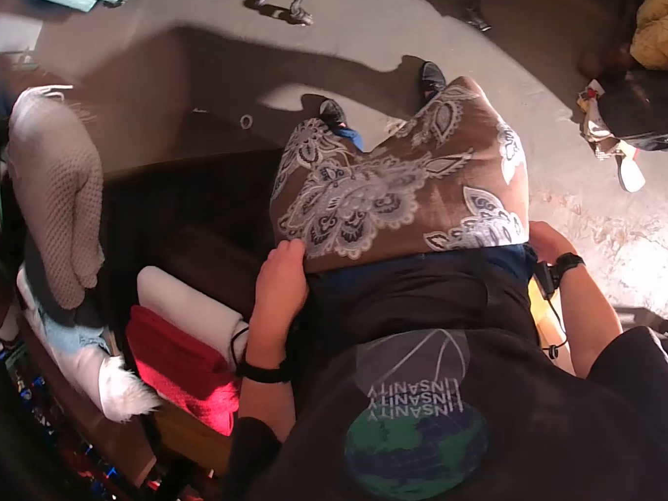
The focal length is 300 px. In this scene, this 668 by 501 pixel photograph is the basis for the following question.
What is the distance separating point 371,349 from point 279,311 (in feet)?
0.517

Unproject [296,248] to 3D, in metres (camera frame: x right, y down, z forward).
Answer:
(-0.059, -0.002, 0.466)

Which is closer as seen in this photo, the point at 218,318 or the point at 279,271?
the point at 279,271

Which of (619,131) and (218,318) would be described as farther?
(619,131)

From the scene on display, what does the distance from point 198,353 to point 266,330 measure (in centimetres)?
19.4

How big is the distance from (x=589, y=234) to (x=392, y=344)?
1.250m

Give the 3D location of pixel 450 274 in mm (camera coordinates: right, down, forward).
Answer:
(146, 31, 360)

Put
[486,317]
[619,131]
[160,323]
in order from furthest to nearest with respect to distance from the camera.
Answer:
[619,131] > [160,323] > [486,317]

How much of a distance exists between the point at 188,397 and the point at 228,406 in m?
0.090

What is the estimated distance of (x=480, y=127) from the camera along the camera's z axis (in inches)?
17.99

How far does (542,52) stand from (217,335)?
4.453 ft

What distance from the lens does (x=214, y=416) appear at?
1.677 feet

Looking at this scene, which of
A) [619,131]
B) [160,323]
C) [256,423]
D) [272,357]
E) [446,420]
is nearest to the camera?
[446,420]

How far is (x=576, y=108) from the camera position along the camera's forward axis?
811mm

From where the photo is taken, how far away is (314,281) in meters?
0.451

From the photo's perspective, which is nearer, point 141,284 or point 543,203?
point 141,284

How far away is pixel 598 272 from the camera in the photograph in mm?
1018

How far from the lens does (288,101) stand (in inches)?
45.21

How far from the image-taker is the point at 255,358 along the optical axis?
0.403 metres

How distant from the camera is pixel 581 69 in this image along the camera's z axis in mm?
709

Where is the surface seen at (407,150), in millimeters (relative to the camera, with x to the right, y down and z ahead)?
(143, -202, 570)

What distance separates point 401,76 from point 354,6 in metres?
0.386

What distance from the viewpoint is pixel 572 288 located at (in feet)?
1.221
